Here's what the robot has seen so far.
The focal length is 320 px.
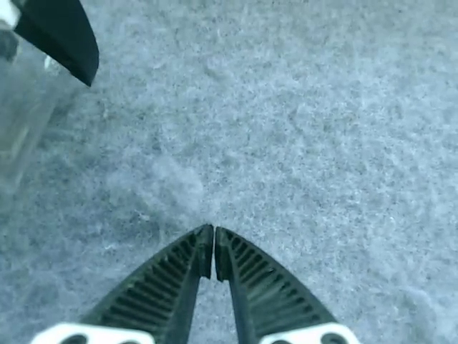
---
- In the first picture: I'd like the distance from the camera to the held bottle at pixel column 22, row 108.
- ~168mm
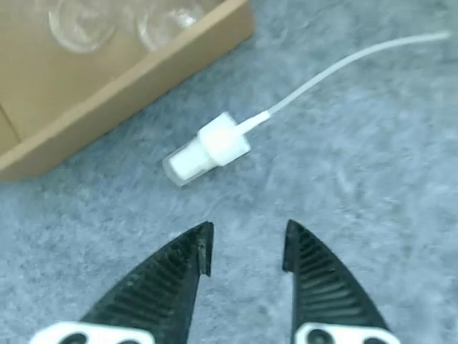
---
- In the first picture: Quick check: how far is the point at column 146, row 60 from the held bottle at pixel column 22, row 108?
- ~69mm
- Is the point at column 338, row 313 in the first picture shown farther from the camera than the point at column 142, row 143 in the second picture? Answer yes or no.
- No
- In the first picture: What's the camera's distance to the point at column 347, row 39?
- ~198mm
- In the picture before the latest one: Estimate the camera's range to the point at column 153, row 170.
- ~164mm
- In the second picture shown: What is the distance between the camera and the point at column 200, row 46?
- ~145mm
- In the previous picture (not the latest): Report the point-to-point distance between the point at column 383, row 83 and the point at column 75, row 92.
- ~174mm
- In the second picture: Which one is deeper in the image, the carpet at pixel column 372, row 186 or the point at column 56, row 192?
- The point at column 56, row 192
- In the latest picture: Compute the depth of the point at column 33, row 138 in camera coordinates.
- ~147mm
